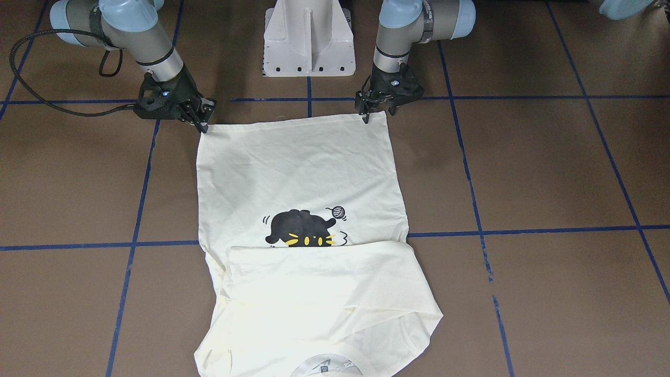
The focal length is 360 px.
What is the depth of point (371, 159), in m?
0.92
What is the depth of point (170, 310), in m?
0.76
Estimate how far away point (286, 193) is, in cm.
87.1
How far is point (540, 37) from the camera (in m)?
1.14
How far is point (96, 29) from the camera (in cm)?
60.8
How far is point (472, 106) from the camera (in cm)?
101.8
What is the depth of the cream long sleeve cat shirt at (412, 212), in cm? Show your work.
Real size ≈ 51.7 cm
Opposite edges: (383, 114), (441, 310)
Size in pixels = sqrt((441 - 383)^2 + (310 - 114)^2) = 204 px
Distance = focal length * real size / size in pixels = 360 * 51.7 / 204 = 91.2 cm
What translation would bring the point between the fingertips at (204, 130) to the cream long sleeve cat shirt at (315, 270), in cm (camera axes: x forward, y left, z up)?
-7.0, -27.1, -32.2
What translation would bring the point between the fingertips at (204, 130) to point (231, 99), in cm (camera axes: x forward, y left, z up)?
12.0, -3.1, 10.6
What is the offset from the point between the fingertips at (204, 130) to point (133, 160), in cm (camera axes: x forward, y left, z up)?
2.6, 18.4, -6.9
